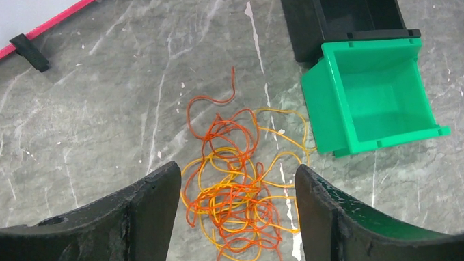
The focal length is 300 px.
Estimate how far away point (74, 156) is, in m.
0.288
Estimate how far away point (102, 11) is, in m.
0.324
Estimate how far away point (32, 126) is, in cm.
28.2
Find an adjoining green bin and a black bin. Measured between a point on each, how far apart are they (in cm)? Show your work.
Adjoining green bin: pixel (365, 98), depth ≈ 40.9 cm
Black bin: pixel (339, 0), depth ≈ 43.0 cm
Offset in the image plane ≈ 14.9 cm
Depth offset = 43.0 - 40.9 = 2.1 cm
Straight-line distance = √(offset in the image plane² + depth offset²) = √(14.9² + 2.1²) = 15.0 cm
